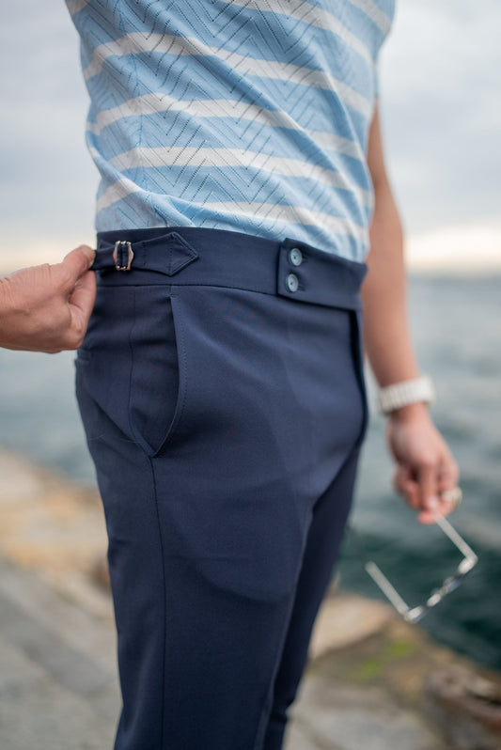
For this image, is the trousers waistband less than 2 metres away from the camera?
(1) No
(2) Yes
(2) Yes
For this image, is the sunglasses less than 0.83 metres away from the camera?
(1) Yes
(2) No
(2) No
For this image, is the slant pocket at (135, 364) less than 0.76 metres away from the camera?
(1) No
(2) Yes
(1) No
